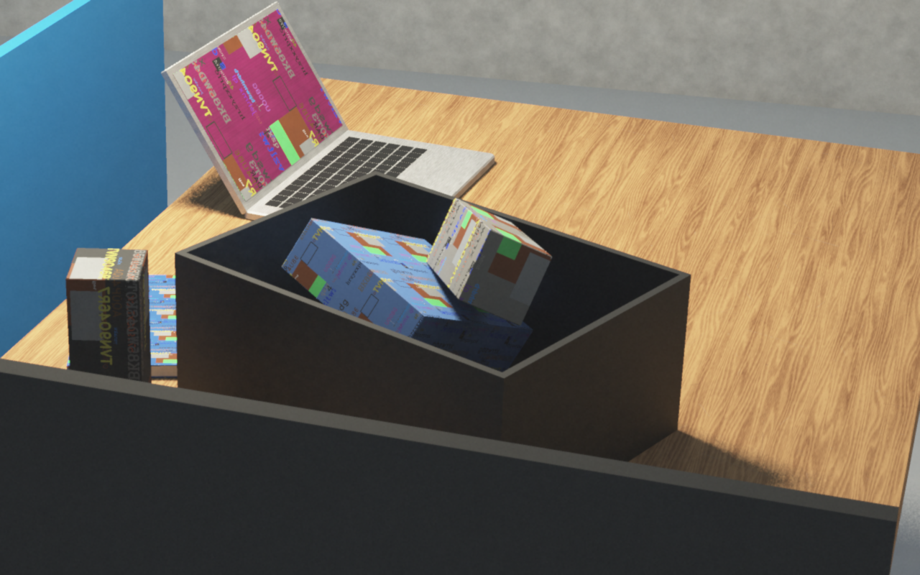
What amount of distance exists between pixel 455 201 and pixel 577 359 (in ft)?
0.937

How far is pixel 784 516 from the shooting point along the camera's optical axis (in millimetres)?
1386

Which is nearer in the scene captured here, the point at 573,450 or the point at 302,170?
the point at 573,450

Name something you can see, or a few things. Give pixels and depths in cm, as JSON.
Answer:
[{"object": "laptop", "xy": [292, 123], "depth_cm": 272.8}]

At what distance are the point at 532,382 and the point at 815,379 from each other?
47.8 cm

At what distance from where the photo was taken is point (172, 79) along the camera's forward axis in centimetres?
253.8

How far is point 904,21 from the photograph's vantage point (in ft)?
17.549

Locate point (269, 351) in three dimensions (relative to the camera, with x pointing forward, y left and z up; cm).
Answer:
(201.0, 18.0, -6.0)

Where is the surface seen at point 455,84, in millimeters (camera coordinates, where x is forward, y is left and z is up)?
(5534, 12, 530)

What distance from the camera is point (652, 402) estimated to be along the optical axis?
6.763 feet

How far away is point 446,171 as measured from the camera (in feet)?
8.901

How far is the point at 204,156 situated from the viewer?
16.386 ft

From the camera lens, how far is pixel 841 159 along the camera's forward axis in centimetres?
283.7

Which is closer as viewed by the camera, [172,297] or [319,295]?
[319,295]

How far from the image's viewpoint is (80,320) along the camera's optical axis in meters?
1.941

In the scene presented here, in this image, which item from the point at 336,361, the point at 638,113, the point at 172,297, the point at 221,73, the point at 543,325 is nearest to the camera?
the point at 336,361

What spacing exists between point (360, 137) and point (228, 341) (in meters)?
0.816

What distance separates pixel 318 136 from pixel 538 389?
0.964 metres
